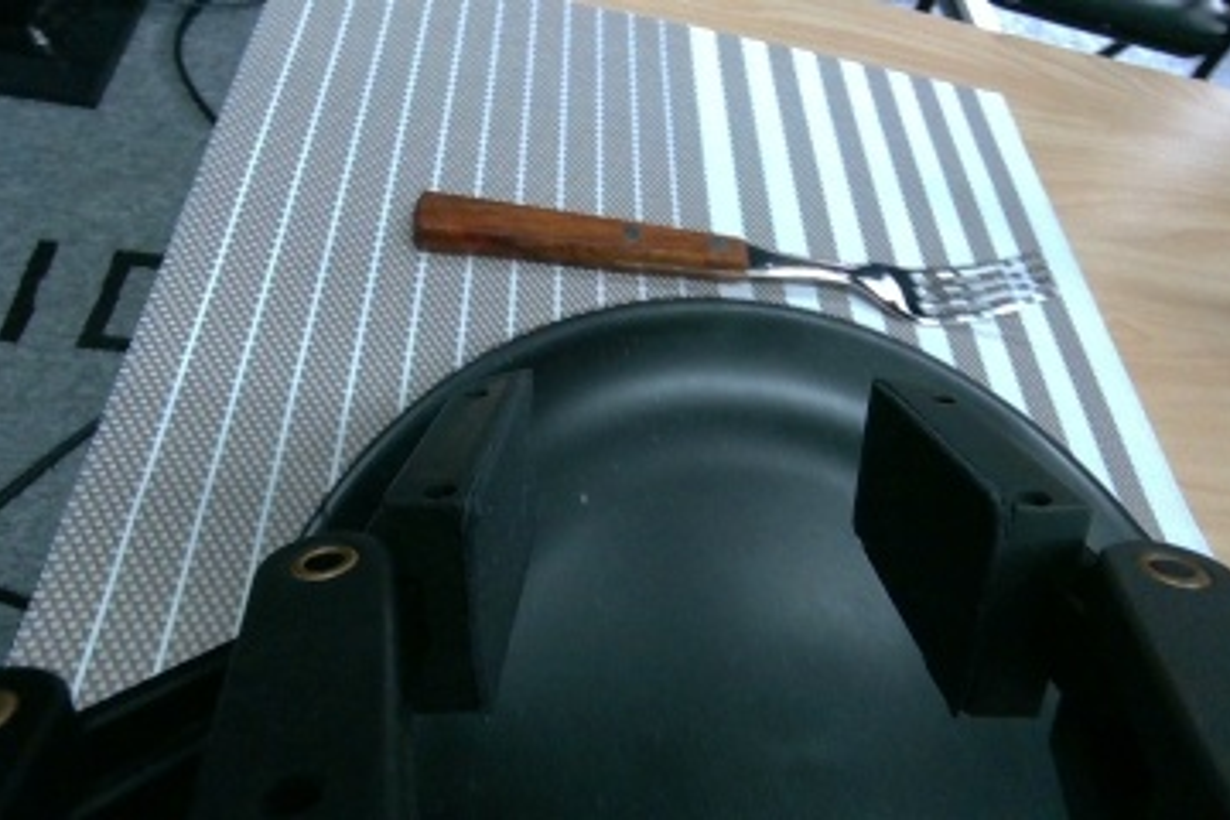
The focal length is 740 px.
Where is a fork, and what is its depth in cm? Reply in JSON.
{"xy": [941, 295], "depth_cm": 25.6}
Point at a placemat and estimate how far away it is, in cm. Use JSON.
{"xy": [555, 104], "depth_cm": 25.9}
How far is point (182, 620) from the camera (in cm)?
14.9
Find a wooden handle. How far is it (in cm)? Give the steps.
Position in the image: (462, 227)
Edge pixels: (414, 219), (747, 254)
Apparent span = √((747 - 414)² + (254 - 219)²) = 335 px
True span ≈ 9.9 cm
Distance = focal length · true span / apparent span = 740 · 9.9 / 335 = 21.9 cm
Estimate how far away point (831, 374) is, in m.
0.20
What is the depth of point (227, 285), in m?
0.19
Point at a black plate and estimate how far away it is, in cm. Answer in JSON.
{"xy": [719, 691], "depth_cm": 16.1}
